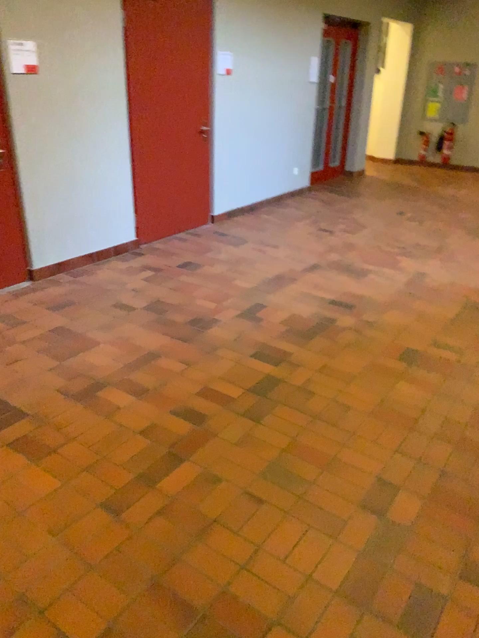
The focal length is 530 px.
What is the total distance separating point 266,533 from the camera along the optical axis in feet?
6.34

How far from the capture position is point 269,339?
3.33 m

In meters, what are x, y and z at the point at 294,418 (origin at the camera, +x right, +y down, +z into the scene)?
(0.27, 0.52, 2.58)

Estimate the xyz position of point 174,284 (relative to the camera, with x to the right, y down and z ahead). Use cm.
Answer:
(-50, -22, 417)

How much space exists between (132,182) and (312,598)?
4.02 metres

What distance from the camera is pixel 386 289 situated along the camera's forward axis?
13.5 feet

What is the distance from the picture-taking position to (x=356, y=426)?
8.29 ft

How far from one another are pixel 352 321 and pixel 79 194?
245 cm

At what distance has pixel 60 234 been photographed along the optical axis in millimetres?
4316

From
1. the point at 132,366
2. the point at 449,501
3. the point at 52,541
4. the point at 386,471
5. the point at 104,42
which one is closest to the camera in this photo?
the point at 52,541

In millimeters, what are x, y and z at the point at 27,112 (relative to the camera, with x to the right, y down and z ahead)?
(-1521, -1442, 3826)

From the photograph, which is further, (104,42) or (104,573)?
(104,42)

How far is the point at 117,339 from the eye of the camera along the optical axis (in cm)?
331

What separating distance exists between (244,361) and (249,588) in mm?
1482

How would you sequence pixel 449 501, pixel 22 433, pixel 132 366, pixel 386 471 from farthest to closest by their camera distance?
pixel 132 366 → pixel 22 433 → pixel 386 471 → pixel 449 501

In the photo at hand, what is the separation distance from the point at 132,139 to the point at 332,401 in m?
3.23

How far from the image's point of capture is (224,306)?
379cm

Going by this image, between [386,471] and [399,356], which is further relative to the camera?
[399,356]

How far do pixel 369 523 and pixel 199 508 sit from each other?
64cm

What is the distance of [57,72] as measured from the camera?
3939 mm

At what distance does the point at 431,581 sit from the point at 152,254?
12.0 feet

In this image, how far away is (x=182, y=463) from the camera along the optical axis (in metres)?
2.28

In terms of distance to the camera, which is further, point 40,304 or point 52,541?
point 40,304
